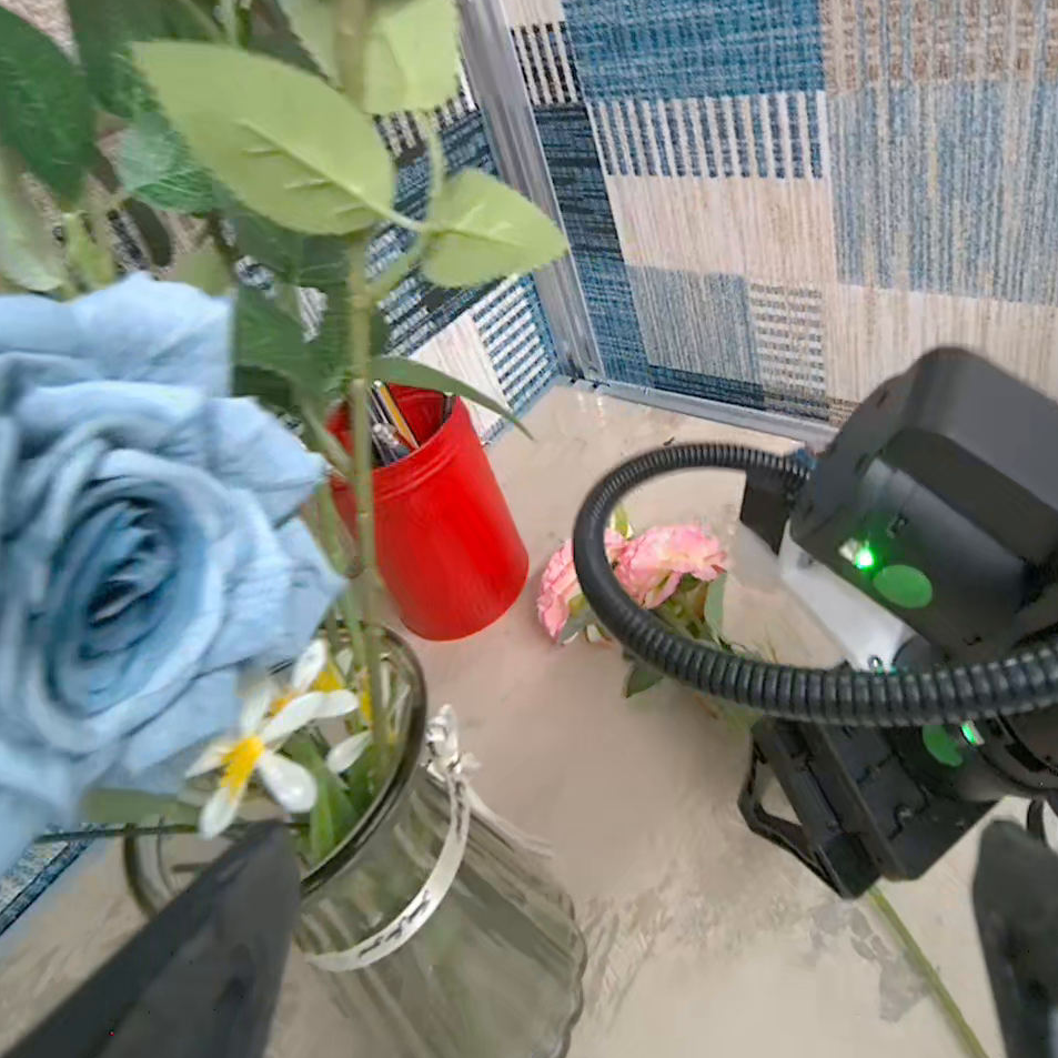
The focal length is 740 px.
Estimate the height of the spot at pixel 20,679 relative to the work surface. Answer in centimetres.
33 centimetres
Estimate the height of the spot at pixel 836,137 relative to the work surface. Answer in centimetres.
21 centimetres
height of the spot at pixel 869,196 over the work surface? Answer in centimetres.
17 centimetres
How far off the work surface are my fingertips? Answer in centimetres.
31 centimetres
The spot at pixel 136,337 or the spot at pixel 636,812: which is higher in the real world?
the spot at pixel 136,337
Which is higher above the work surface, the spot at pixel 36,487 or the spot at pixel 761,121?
the spot at pixel 36,487
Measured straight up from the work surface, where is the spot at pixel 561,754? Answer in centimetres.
0 centimetres
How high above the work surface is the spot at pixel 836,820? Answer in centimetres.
13 centimetres
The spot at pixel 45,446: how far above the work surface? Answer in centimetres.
35 centimetres
